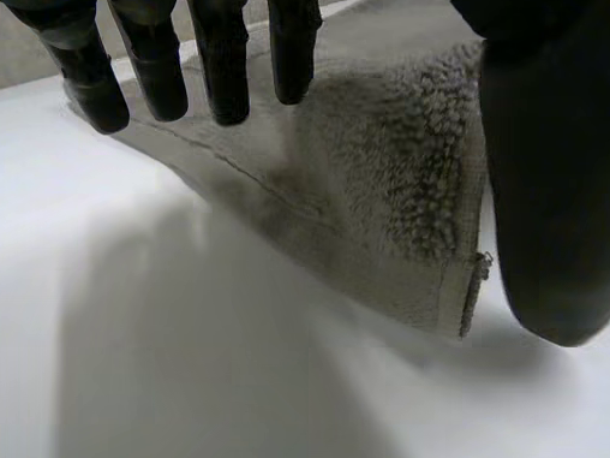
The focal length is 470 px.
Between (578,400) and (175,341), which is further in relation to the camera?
(175,341)

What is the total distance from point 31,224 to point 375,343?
0.177 m

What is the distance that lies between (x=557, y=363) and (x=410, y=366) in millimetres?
34

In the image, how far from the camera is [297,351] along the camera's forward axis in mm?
123

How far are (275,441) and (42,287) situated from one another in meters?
0.113

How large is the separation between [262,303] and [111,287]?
0.058m

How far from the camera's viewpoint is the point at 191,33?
2.174 ft

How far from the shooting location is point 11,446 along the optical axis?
112mm

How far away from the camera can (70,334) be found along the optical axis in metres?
0.143

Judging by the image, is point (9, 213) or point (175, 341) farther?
point (9, 213)

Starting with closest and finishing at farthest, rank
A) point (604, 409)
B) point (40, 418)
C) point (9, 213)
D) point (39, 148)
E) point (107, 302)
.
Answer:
point (604, 409)
point (40, 418)
point (107, 302)
point (9, 213)
point (39, 148)

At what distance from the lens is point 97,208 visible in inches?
8.64

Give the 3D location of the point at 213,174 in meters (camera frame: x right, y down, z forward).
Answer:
(-0.042, -0.025, 0.221)

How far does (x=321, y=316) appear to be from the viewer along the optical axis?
0.133m

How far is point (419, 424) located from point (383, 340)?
0.083ft

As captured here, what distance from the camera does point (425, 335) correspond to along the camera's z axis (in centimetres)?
11.7

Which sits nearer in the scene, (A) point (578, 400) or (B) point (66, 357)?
(A) point (578, 400)

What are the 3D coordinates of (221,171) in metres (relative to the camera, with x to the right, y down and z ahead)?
(-0.039, -0.027, 0.221)

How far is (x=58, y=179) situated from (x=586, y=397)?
0.262 metres

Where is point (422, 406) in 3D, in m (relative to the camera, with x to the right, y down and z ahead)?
(0.026, 0.040, 0.103)

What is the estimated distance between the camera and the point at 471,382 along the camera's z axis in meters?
0.106

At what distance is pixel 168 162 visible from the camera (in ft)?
0.810

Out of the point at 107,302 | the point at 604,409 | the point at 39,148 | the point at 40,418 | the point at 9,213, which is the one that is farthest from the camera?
the point at 39,148
